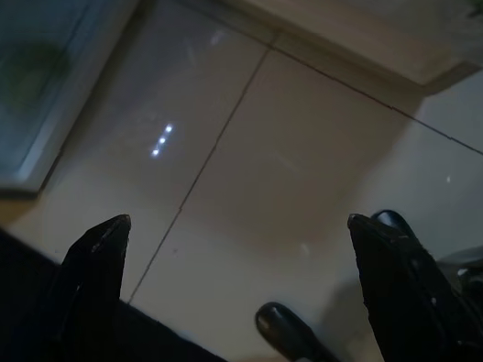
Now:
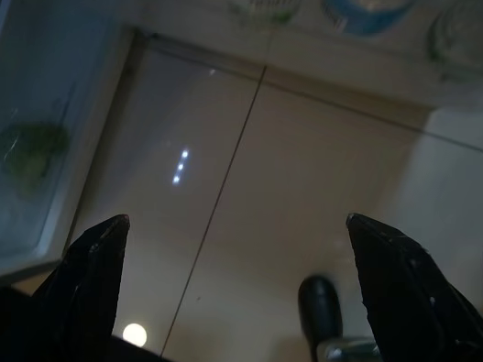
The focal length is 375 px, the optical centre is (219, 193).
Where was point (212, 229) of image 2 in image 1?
[199, 186]
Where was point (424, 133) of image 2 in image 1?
[415, 120]
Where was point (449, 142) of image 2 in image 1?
[436, 132]
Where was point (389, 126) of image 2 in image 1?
[384, 109]
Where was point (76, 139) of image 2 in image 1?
[78, 66]
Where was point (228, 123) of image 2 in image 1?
[232, 82]
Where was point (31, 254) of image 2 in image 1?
[11, 176]
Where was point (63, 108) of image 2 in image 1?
[73, 27]
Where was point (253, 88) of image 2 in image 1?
[261, 52]
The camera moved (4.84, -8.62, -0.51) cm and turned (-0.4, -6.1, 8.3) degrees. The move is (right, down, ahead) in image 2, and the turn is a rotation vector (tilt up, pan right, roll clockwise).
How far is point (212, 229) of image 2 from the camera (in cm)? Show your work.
Same point in image 1: (199, 186)
Lens distortion: small
Corrected for the turn = (199, 186) rotated by (0.4, 6.1, -8.3) degrees = (238, 183)
Parallax in y = 183 - 229 = -46 px
Pixels from centre = 183 - 193 = -10 px
Depth = (focal length * move down - pixels from centre * move ahead) / parallax = (375 * (-8.62) - (-10) * (-0.51)) / (-46) = (-3232.5 - 5.1) / (-46) = -3237.6 / (-46) = 70.4 cm
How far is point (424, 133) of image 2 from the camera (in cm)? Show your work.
Same point in image 1: (415, 120)
Lens distortion: small
Corrected for the turn = (415, 120) rotated by (0.4, 6.1, -8.3) degrees = (455, 80)
Parallax in y = 80 - 133 = -53 px
Pixels from centre = 80 - 193 = -113 px
Depth = (focal length * move down - pixels from centre * move ahead) / parallax = (375 * (-8.62) - (-113) * (-0.51)) / (-53) = (-3232.5 - 57.63) / (-53) = -3290.13 / (-53) = 62.1 cm
